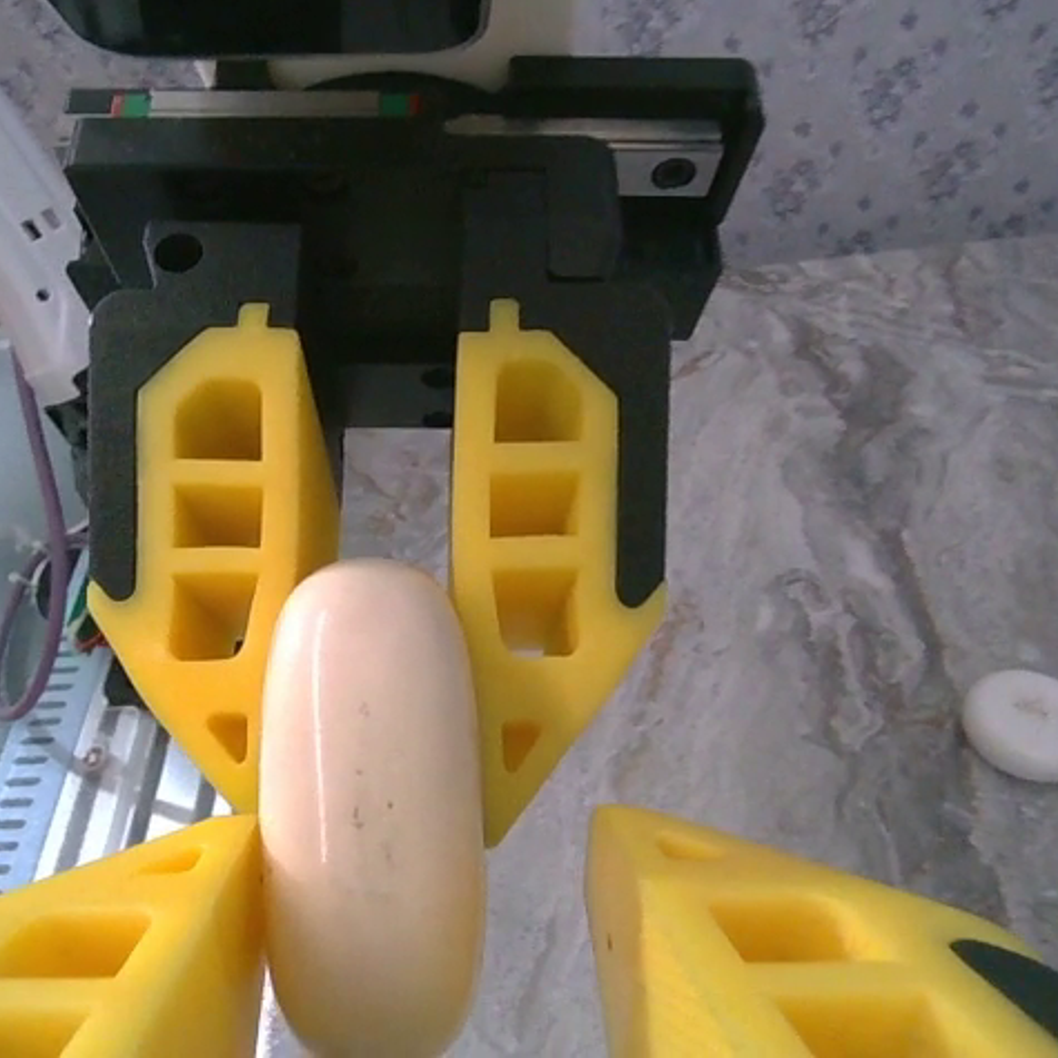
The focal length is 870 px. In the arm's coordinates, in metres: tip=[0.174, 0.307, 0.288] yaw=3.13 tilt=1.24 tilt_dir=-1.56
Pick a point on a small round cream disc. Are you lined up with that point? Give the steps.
Small round cream disc: at (1034, 729)
Going straight down, the gripper lands at: (431, 853)
Offset right in the picture ≈ 0.228 m
Offset up in the picture ≈ 0.150 m
Picture right, in the arm's axes = (cos(yaw), sin(yaw)) = (cos(3.13), sin(3.13)) = (-1.000, 0.012)
Picture up, in the arm's axes = (-sin(yaw), cos(yaw)) = (-0.012, -1.000)
Move = offset right * picture right + offset up * picture up = 0.228 * (-1.000, 0.012) + 0.150 * (-0.012, -1.000) = (-0.230, -0.147) m
Goal = tip + move = (0.174, 0.307) + (-0.230, -0.147) = (-0.056, 0.160) m
Distance to move = sqrt((-0.230)^2 + (-0.147)^2) = 0.273 m
Lined up (within 0.02 m)? 0.273 >= 0.02, so no
